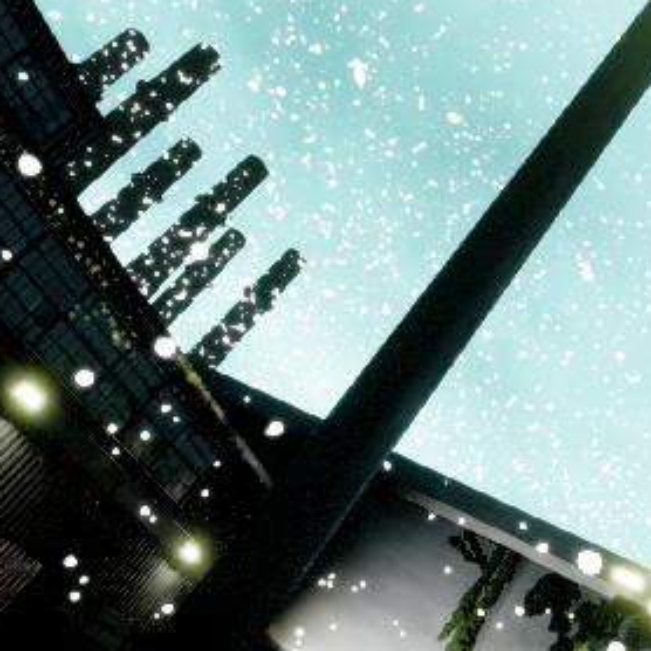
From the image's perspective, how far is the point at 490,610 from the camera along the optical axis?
1785 cm

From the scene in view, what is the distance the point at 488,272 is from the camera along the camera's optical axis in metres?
2.64

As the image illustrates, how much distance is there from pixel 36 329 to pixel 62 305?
0.55m

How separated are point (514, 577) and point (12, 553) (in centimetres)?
1135

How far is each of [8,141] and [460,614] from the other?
1403 centimetres

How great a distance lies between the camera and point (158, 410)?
15.2m

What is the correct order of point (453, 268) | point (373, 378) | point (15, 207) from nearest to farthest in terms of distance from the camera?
point (373, 378)
point (453, 268)
point (15, 207)

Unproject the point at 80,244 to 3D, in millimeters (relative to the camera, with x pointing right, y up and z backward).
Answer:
(-3702, 1187, -12672)

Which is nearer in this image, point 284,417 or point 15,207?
point 15,207

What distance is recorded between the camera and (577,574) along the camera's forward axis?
56.6ft

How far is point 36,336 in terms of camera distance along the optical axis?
1271 centimetres

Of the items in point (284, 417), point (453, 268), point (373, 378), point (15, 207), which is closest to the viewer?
point (373, 378)

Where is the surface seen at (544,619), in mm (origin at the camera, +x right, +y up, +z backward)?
(5431, -7268, -17281)

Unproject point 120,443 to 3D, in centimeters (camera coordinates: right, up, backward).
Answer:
(-367, -228, -1455)

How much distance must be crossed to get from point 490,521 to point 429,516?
1.57 metres

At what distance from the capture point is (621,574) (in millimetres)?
13926

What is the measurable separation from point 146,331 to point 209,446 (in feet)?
11.7

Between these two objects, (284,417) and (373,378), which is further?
(284,417)

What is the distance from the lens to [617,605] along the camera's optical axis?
1639cm

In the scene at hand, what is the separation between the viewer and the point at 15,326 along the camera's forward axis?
1238cm

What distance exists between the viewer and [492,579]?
1826 cm

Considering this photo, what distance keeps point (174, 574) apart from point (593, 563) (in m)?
13.4

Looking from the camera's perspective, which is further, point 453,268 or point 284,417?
point 284,417
